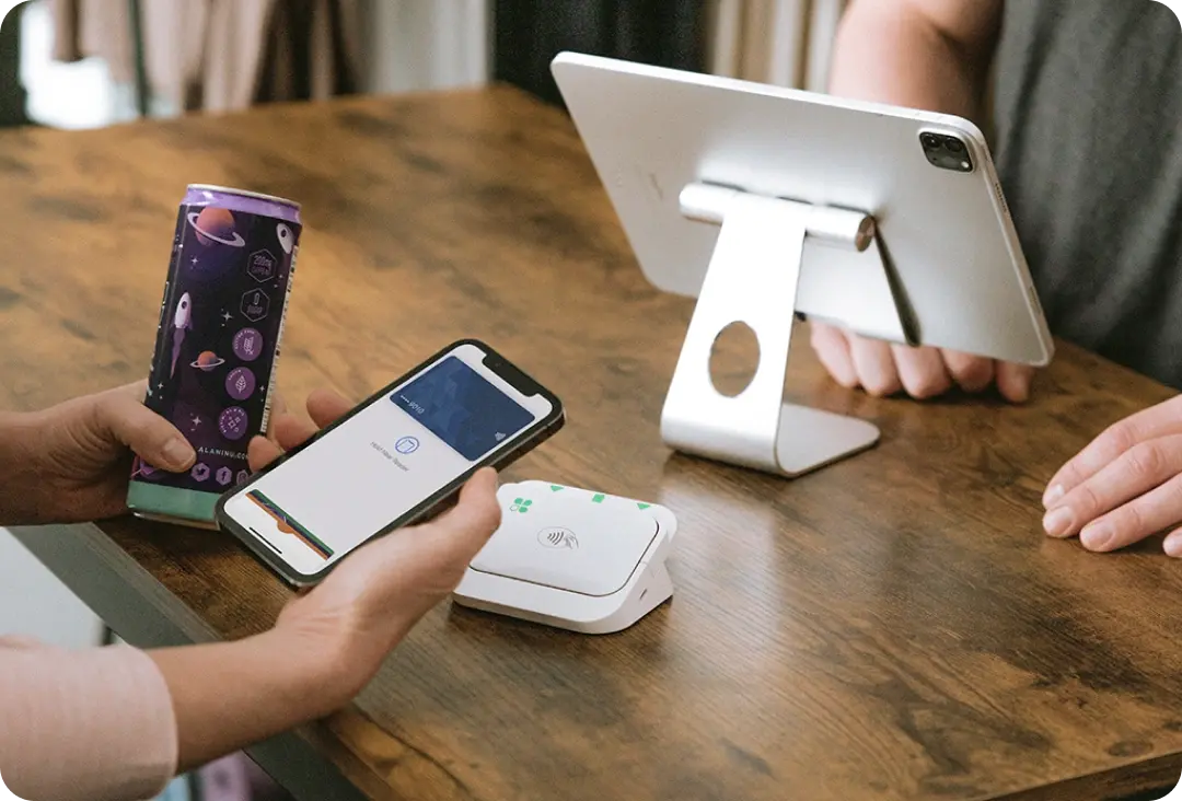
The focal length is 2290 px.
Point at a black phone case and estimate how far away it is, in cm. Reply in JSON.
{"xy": [427, 502], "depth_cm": 92.3}
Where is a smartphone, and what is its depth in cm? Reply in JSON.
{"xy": [390, 460], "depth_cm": 94.4}
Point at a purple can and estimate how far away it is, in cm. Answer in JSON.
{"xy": [218, 340], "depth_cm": 97.2}
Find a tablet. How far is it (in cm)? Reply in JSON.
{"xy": [821, 171], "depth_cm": 104.4}
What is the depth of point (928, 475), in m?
1.083
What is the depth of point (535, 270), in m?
1.318
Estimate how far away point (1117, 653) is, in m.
0.938
